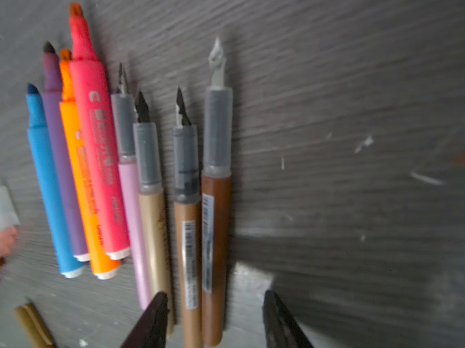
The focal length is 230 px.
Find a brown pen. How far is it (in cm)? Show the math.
Pixel: (216, 174)
Edge pixels: (213, 346), (218, 39)
Size in the image = √((218 − 213)² + (346 − 39)²) = 307 px
True size ≈ 12.6 cm
Depth = focal length × true size ÷ size in the image = 230 × 12.6 ÷ 307 = 9.4 cm
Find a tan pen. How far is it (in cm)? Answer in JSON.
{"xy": [184, 133], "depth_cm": 9.2}
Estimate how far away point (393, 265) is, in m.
0.07
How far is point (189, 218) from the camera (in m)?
0.10
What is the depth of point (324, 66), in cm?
7.2
